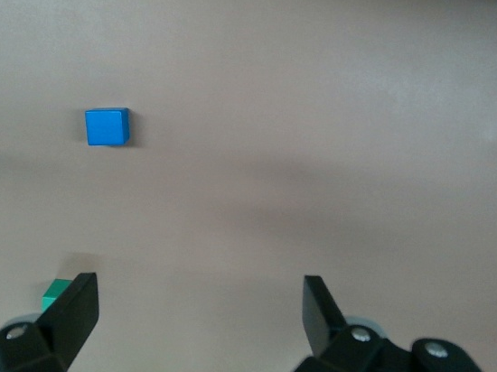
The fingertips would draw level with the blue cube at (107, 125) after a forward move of 33 centimeters.
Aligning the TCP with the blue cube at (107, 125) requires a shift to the left.
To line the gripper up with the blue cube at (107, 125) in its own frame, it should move 15 centimeters left and 6 centimeters up.
